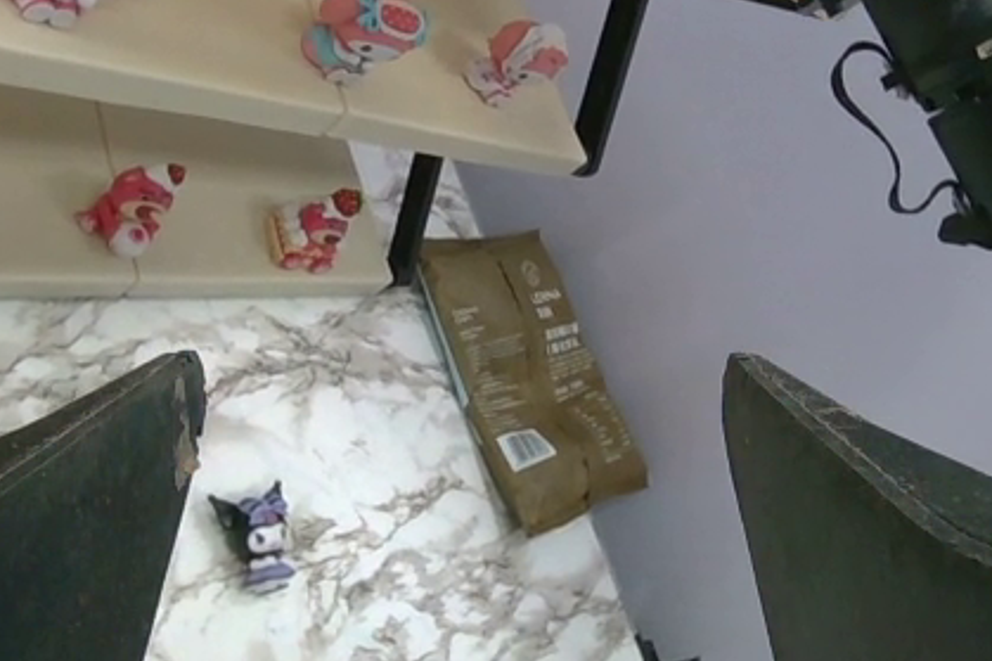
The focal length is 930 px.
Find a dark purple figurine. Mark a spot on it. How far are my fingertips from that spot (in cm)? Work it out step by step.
Where the fingertips would meet: pixel (458, 377), depth ≈ 14.9 cm
Dark purple figurine: pixel (252, 522), depth ≈ 56.4 cm
Ahead = object depth - fingertip depth = 56.4 - 14.9 = 41.5 cm
Right of the fingertips ≈ -14.4 cm
Down from the fingertips ≈ 14.1 cm
Total distance = sqrt(ahead^2 + right^2 + down^2) = sqrt(41.5^2 + (-14.4)^2 + 14.1^2) = 46.1 cm
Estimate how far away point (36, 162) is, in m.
0.565
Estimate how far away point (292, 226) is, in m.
0.662
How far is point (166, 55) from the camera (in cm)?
39.6
